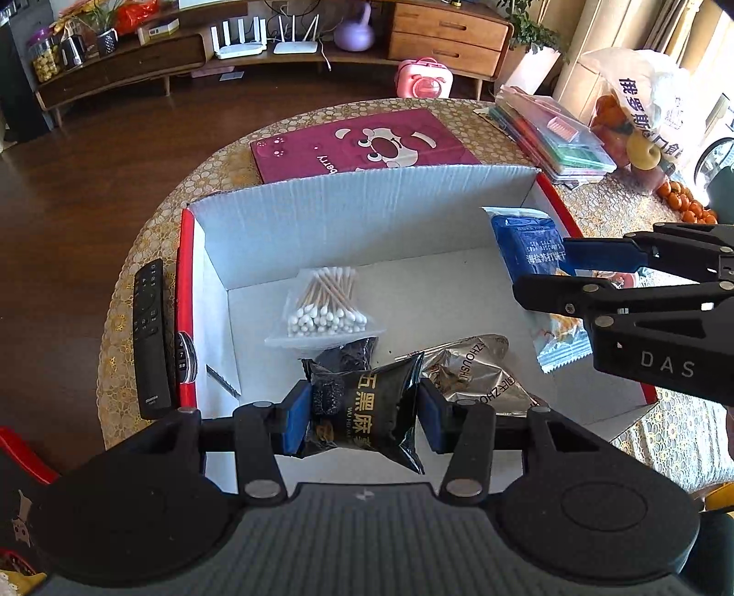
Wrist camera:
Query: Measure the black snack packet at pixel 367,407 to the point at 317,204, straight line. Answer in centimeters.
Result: 15.9 centimeters
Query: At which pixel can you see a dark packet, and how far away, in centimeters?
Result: 344,355, 24.1 centimeters
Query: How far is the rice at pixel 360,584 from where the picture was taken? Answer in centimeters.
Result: Rice not visible
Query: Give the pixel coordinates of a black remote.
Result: 149,339
